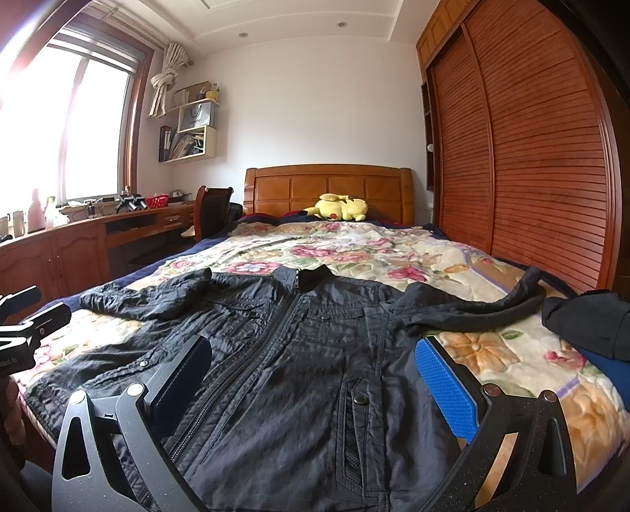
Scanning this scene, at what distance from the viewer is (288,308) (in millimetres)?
511

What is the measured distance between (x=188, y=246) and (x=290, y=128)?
4.293 feet

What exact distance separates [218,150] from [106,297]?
6.466ft

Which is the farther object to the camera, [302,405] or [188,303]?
[188,303]

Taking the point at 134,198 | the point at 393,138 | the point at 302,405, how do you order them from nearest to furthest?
1. the point at 302,405
2. the point at 134,198
3. the point at 393,138

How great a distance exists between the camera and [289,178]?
1.931 meters

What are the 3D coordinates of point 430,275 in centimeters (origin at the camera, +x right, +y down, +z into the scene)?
(35.9, 2.1, 70.3)

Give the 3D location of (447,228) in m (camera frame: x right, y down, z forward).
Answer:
(0.893, -0.275, 1.467)

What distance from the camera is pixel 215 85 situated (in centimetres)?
174.0

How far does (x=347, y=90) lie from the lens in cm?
173.7

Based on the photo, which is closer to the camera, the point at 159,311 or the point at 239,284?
the point at 159,311

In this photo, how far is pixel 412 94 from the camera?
5.515ft

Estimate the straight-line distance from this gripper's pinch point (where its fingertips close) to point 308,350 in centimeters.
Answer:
24.5

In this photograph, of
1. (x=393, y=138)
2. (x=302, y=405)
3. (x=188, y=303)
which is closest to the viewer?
(x=302, y=405)

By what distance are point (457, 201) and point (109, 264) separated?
2.096 meters

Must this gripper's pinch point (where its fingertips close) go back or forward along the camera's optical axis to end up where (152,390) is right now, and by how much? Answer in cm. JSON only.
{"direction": "back", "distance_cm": 6.6}

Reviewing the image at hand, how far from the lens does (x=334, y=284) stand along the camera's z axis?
60.7 centimetres

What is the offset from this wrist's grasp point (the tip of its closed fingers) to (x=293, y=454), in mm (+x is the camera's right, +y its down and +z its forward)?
(-20, 123, 37)

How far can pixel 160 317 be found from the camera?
424mm

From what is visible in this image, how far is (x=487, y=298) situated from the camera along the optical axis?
0.505 meters

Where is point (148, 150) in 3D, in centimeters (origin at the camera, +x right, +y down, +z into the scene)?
(-148.8, -106.5, 163.0)

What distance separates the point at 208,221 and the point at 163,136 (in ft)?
4.091

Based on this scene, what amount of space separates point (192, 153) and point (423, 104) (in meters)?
2.141

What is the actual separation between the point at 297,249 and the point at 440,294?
75.0cm

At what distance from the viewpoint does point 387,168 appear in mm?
1868

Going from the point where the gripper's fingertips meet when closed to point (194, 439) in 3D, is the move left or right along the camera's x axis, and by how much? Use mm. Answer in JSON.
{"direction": "left", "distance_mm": 117}

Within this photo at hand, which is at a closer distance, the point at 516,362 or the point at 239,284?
the point at 516,362
